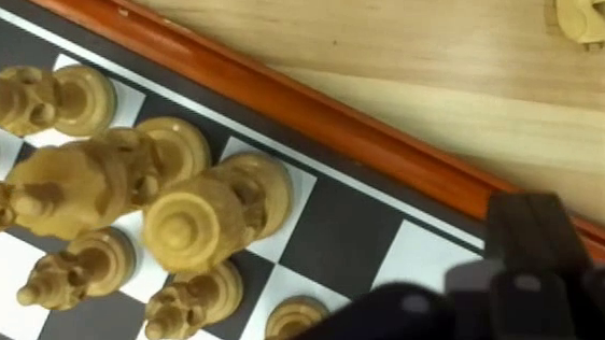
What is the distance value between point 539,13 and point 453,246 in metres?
0.11

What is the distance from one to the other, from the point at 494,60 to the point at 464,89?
0.02 metres

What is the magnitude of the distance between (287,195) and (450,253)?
70mm

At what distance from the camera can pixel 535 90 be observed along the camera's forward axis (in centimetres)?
32.8

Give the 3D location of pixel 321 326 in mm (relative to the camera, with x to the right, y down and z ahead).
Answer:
(3, 23, 114)

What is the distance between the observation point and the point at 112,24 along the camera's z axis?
0.34 metres

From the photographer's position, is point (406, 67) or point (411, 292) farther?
point (406, 67)

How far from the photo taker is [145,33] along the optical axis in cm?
33.9

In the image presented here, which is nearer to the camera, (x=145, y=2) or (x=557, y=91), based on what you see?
(x=557, y=91)

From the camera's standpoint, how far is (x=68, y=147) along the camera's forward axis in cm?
23.4

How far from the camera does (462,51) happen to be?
1.090ft

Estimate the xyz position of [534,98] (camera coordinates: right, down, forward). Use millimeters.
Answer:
(99, -31, 329)

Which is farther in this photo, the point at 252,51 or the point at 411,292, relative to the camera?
the point at 252,51

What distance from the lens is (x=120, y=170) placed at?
0.816 feet

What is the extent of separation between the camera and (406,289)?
0.12 m

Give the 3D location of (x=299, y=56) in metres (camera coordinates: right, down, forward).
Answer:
(-0.001, -0.049, 0.344)

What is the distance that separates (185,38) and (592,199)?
0.610 feet

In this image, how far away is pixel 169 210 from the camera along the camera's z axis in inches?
9.13

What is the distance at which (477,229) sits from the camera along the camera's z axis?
0.32 m

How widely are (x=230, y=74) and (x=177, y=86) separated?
0.89 inches

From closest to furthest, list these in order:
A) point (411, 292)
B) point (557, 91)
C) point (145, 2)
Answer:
point (411, 292) < point (557, 91) < point (145, 2)

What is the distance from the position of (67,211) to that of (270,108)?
0.396ft

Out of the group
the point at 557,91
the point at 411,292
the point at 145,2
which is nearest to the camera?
the point at 411,292
